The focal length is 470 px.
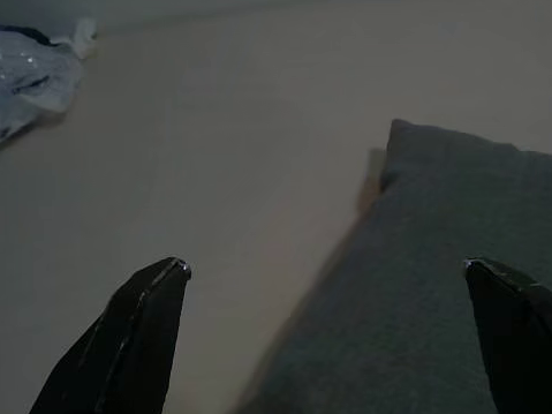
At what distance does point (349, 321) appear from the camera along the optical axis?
0.987 ft

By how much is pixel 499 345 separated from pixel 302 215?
404 millimetres

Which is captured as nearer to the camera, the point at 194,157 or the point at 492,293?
the point at 492,293

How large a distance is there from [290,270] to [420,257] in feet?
0.54

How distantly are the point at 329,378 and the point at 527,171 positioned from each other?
22.5cm

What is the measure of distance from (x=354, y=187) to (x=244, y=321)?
187 millimetres

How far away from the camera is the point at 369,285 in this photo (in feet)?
1.03

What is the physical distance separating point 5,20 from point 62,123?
278mm

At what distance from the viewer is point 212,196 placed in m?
0.54

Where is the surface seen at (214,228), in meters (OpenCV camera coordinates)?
(-0.066, 0.024, 0.509)

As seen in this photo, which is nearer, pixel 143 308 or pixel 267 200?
pixel 143 308

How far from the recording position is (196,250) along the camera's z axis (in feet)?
1.62

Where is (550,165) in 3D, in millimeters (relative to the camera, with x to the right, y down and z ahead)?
(216, -33, 360)

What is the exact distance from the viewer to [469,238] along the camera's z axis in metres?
0.31

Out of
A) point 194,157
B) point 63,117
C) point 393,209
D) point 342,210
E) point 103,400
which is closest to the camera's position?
point 103,400

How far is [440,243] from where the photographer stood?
317 millimetres

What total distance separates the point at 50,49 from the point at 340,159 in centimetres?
55.9

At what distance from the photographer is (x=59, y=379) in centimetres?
7.0

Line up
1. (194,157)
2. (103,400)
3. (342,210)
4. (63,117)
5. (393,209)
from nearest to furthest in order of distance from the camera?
1. (103,400)
2. (393,209)
3. (342,210)
4. (194,157)
5. (63,117)

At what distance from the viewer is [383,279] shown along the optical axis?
31.3cm

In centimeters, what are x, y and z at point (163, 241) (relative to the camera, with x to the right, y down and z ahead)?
(-12.3, 3.8, 51.5)

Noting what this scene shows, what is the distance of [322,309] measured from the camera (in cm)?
32.1

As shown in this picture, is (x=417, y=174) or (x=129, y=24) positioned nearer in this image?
(x=417, y=174)
